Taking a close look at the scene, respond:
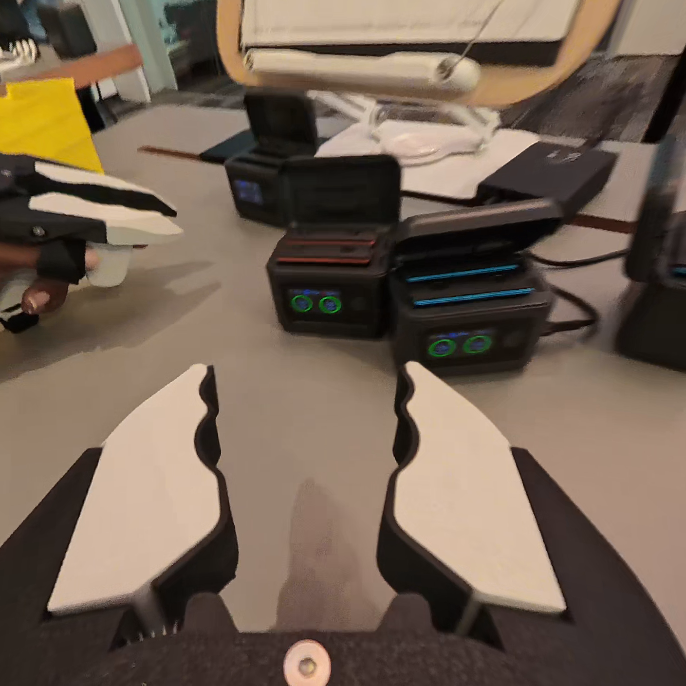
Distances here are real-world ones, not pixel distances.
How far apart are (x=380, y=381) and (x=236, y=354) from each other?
0.322ft

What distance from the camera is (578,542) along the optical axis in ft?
0.228

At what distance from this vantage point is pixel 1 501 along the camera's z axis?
0.605 ft

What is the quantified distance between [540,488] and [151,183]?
0.539 meters

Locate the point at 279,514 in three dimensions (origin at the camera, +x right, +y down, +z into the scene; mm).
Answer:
(-32, 83, 175)

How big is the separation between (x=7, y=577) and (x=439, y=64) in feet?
1.105

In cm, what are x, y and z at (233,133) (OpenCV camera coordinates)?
(-16.4, -29.2, 59.2)

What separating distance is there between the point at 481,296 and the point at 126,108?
14.460 feet

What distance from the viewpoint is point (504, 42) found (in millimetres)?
280

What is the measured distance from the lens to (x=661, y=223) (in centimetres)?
19.3

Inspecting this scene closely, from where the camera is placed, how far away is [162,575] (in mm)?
56

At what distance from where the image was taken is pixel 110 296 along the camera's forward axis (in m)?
0.319

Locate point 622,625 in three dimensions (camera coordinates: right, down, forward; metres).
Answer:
(0.040, 0.042, 0.056)

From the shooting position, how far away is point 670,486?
0.180 metres

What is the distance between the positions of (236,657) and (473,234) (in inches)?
7.62

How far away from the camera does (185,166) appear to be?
0.516 metres

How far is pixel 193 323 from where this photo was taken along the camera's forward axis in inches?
11.27
